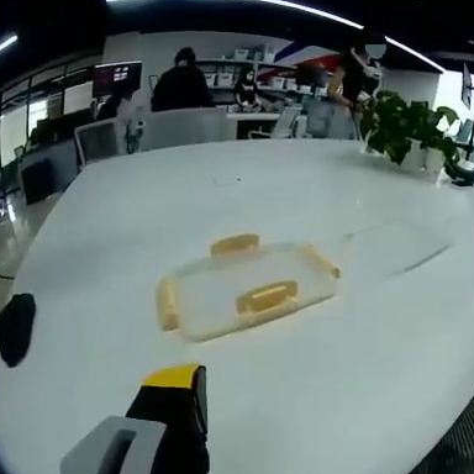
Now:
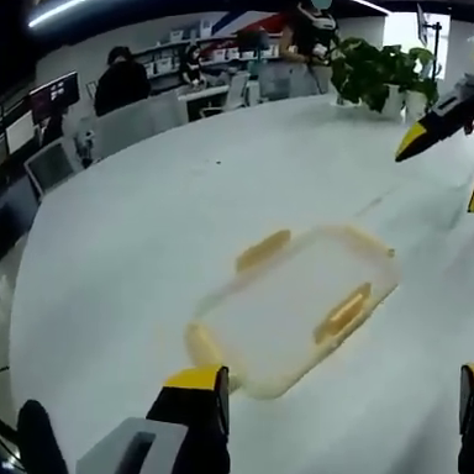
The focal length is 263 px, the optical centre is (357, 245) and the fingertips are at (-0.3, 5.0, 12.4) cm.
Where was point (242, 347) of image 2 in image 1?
[191, 306]
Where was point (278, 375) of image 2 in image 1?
[205, 330]
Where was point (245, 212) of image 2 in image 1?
[241, 220]
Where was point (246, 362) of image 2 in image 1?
[189, 314]
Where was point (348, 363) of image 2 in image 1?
[264, 338]
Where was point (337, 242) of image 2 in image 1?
[298, 255]
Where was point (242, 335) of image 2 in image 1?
[195, 297]
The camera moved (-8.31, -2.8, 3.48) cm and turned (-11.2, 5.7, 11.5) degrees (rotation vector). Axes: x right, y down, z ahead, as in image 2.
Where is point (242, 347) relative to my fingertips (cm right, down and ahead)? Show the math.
Same point in image 1: (191, 306)
Lens distortion: too large to triangulate
Estimated depth ≈ 17.4 cm
Right of the camera ≈ -8.7 cm
Down from the camera ≈ 7.7 cm
From the fingertips = (right, down, depth) − fingertips = (-8.7, 7.7, 17.4) − (-0.3, 5.0, 12.4) = (-8.4, 2.7, 5.0) cm
Between the fingers? no
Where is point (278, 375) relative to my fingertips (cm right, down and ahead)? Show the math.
Same point in image 1: (205, 330)
Lens distortion: too large to triangulate
Estimated depth ≈ 16.1 cm
Right of the camera ≈ -5.5 cm
Down from the camera ≈ 9.1 cm
From the fingertips = (right, down, depth) − fingertips = (-5.5, 9.1, 16.1) − (-0.3, 5.0, 12.4) = (-5.2, 4.1, 3.7) cm
Between the fingers? no
